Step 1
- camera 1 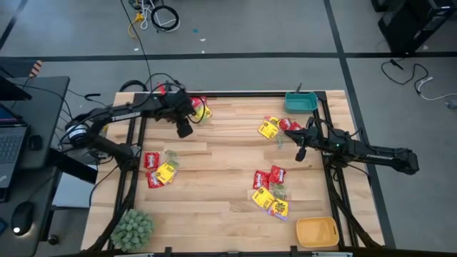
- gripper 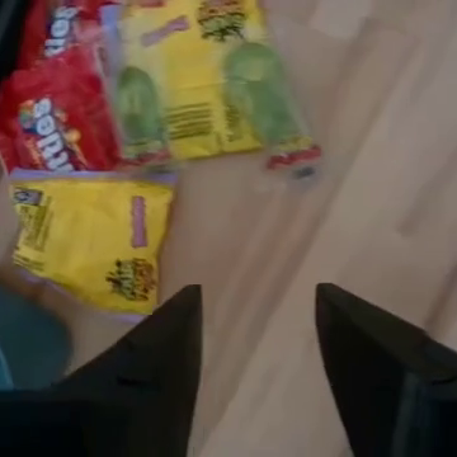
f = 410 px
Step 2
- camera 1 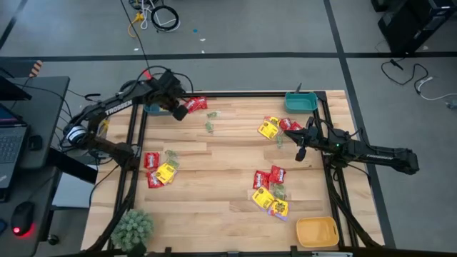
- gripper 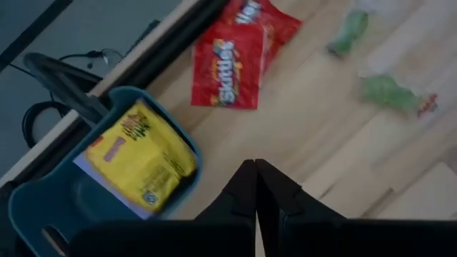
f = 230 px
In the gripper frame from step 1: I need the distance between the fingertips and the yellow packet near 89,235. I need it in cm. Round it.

My estimate: 11 cm.

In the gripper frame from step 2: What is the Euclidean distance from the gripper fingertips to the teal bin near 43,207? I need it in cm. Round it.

21 cm in a straight line.

